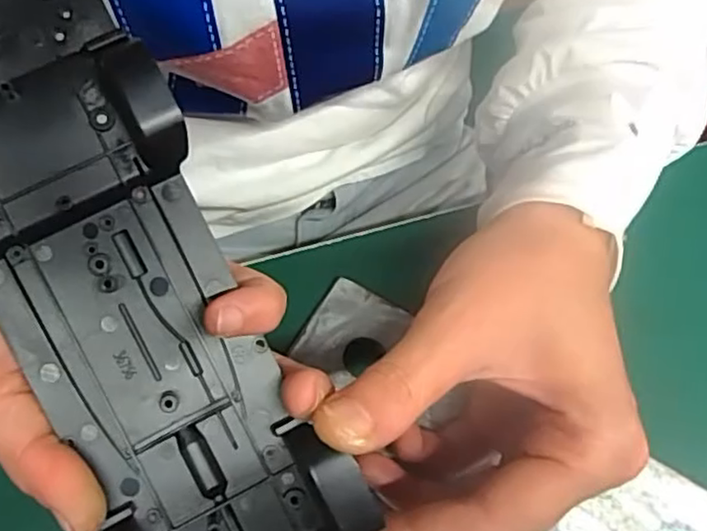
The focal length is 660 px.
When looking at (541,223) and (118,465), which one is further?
(541,223)

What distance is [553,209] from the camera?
24.2 centimetres

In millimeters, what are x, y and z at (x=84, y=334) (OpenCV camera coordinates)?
(-80, 20, 184)

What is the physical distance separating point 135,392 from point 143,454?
0.061ft

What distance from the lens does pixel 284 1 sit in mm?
265

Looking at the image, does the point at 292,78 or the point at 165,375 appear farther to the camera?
the point at 292,78

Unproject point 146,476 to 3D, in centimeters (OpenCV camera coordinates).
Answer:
(-6.2, 6.3, 18.8)

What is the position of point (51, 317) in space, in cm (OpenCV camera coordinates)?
(-8.8, 1.5, 18.1)

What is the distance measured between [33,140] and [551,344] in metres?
0.167

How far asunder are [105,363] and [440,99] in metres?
0.309

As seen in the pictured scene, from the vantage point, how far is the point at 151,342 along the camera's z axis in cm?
18.9

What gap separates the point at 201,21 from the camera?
0.257 m

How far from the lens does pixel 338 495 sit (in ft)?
0.606

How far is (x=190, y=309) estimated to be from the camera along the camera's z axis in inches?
7.61

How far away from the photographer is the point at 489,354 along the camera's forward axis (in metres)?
0.209

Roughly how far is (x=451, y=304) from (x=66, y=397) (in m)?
0.119

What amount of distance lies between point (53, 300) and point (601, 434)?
0.539ft

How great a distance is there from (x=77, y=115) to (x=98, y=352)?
0.070 m

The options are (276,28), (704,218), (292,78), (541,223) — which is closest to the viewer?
(541,223)

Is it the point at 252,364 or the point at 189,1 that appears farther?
the point at 189,1

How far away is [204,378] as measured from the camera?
193 millimetres

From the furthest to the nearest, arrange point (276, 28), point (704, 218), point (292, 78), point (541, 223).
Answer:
point (704, 218) → point (292, 78) → point (276, 28) → point (541, 223)

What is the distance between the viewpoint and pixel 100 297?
0.186m
